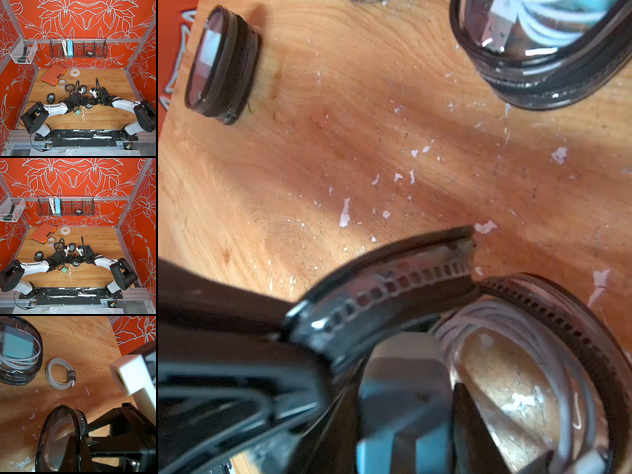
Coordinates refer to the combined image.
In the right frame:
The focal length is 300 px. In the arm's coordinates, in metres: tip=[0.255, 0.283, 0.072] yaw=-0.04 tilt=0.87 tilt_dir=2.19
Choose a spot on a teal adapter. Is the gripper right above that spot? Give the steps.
Teal adapter: at (405, 386)
Where the gripper would land: (482, 365)
Offset right in the picture ≈ 0.009 m (measured in the arm's xy plane; from this camera angle, the point appears left of the landing spot)
Offset up in the picture ≈ 0.008 m (measured in the arm's xy plane; from this camera angle, the point appears below the landing spot)
Picture right, in the arm's axes = (cos(yaw), sin(yaw)) = (cos(-0.04), sin(-0.04)) = (0.999, -0.040)
Picture up, in the arm's axes = (-sin(yaw), cos(yaw)) = (0.040, 0.999)
Move = offset right × picture right + offset up × picture up = 0.009 × (0.999, -0.040) + 0.008 × (0.040, 0.999) = (0.009, 0.008) m
New position = tip + move = (0.255, 0.283) + (0.009, 0.008) = (0.264, 0.291) m
Distance to move = √(0.009² + 0.008²) = 0.012 m
Lined up (within 0.02 m)? 0.012 < 0.02, so yes
